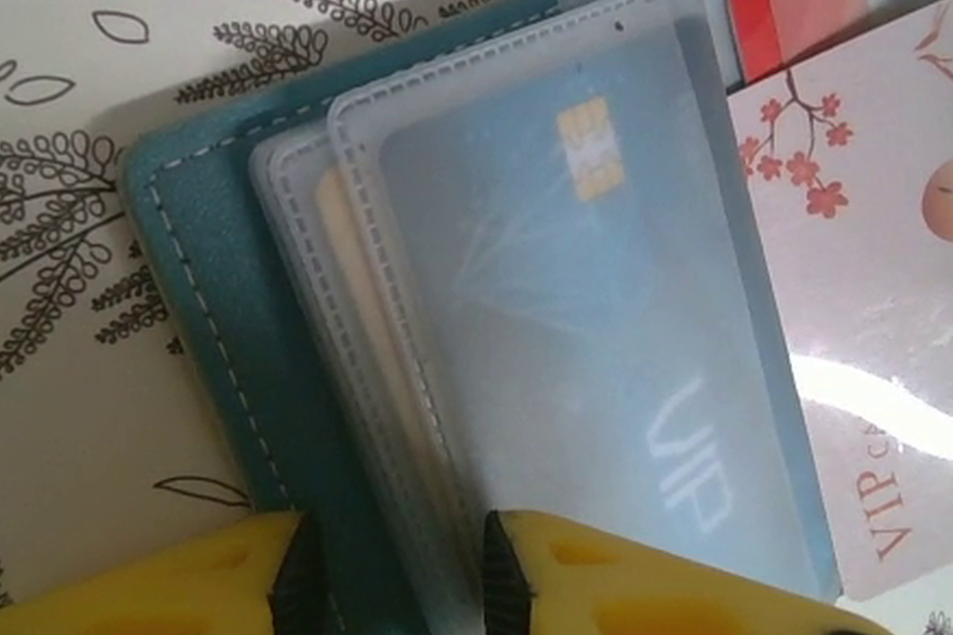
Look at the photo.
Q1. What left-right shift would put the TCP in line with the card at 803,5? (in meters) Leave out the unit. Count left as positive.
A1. -0.056

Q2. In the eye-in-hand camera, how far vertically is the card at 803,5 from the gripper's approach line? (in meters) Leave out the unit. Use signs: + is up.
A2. +0.050

